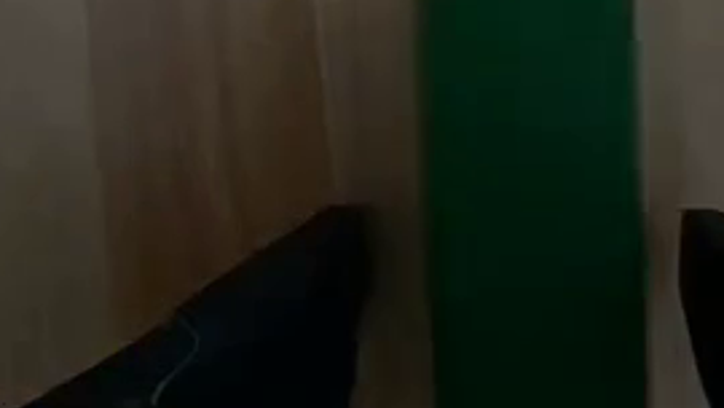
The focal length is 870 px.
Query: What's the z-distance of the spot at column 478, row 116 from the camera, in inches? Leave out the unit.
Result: 3.6
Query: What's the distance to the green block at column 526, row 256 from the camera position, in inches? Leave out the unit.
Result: 3.7
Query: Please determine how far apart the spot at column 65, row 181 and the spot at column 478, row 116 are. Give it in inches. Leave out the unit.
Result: 2.0
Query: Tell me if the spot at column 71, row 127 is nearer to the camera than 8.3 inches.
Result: Yes
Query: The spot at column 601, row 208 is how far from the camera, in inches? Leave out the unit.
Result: 3.6
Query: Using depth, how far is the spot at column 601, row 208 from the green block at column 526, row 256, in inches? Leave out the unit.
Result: 0.4
